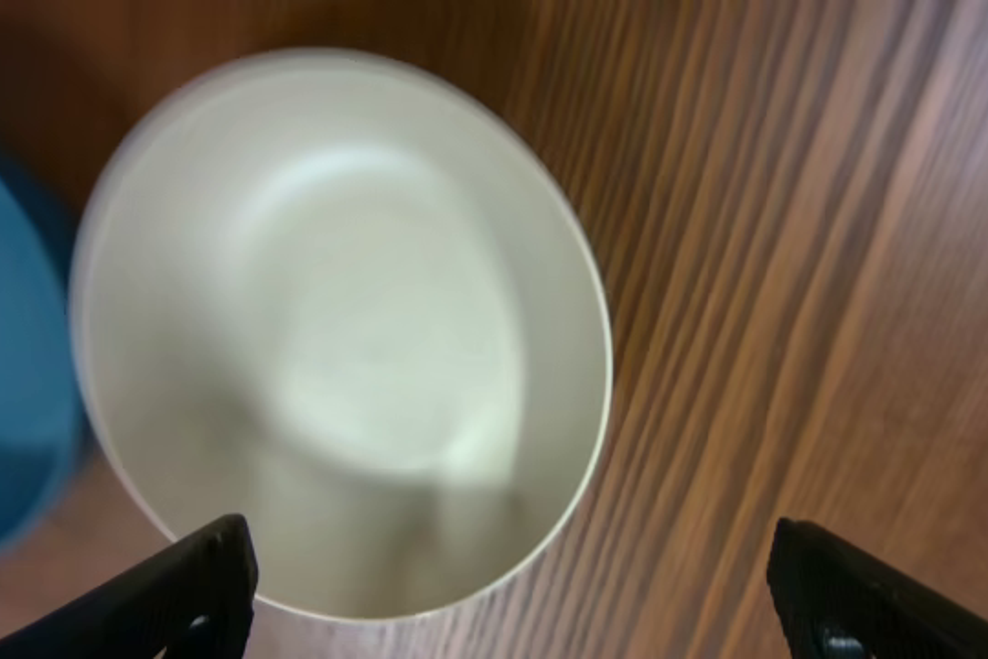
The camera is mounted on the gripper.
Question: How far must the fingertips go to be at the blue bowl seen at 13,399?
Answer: The distance separating the blue bowl seen at 13,399 from the fingertips is 12.6 in.

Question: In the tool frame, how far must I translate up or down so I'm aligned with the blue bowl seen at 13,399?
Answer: The gripper's vertical error to the blue bowl seen at 13,399, expressed in its own frame, is 3.2 in down.

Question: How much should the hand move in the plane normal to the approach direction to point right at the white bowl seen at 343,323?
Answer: To line the gripper up with the white bowl seen at 343,323 in its own frame, it should move 3.1 in left and 1.3 in down.

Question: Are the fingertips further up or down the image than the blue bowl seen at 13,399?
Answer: The fingertips are further down in the image.

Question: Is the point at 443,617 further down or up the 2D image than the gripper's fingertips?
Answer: The point at 443,617 is further down in the 2D image.

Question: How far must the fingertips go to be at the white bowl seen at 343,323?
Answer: The distance separating the white bowl seen at 343,323 from the fingertips is 7.1 in.

